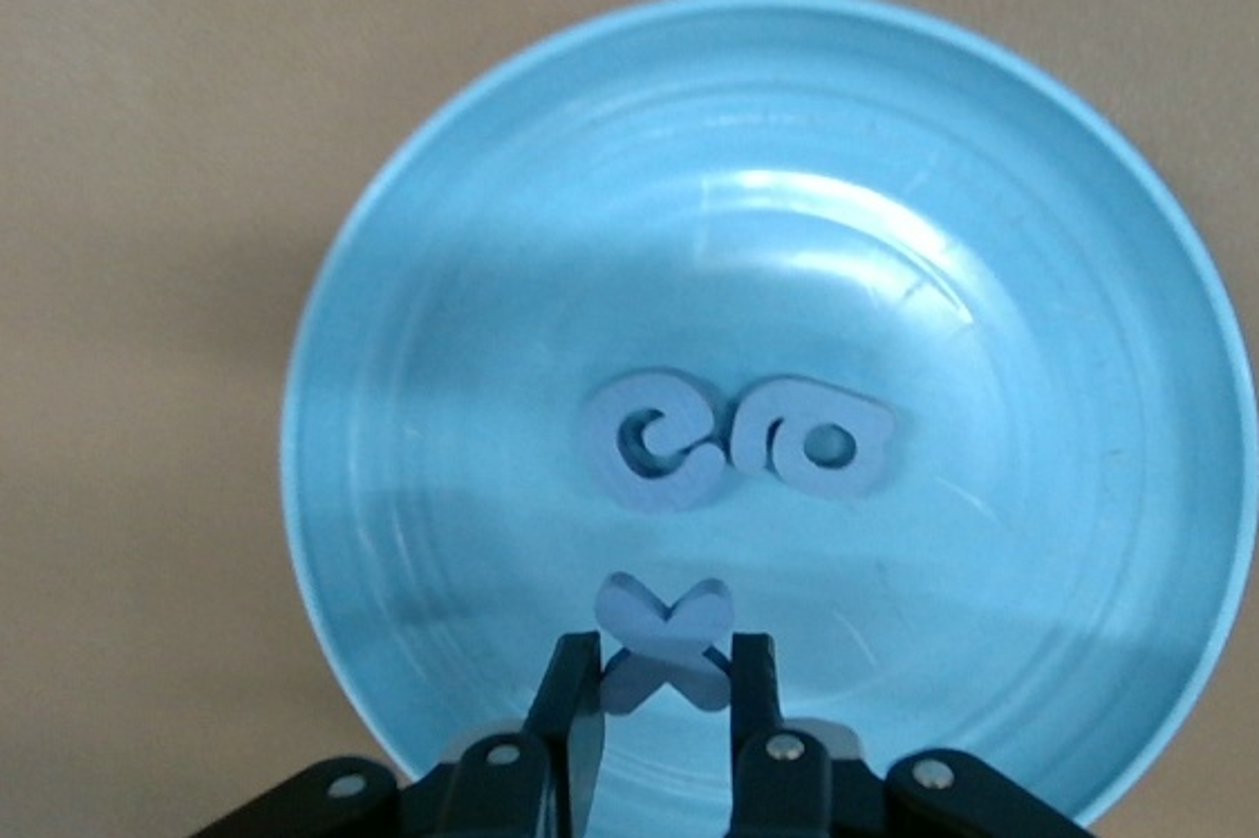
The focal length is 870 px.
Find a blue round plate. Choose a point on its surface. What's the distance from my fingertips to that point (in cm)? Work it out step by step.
Where the fingertips would meet: pixel (664, 686), depth: about 16.4 cm
Blue round plate: pixel (733, 189), depth: about 18.5 cm
Ahead = object depth - fingertip depth = 18.5 - 16.4 = 2.1 cm
Right of the fingertips: about 1.3 cm
Down from the fingertips: about -9.9 cm
Total distance = sqrt(ahead^2 + right^2 + down^2) = sqrt(2.1^2 + 1.3^2 + (-9.9)^2) = 10.2 cm
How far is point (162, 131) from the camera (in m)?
0.194
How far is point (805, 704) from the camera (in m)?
0.201
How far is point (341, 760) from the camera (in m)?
0.113
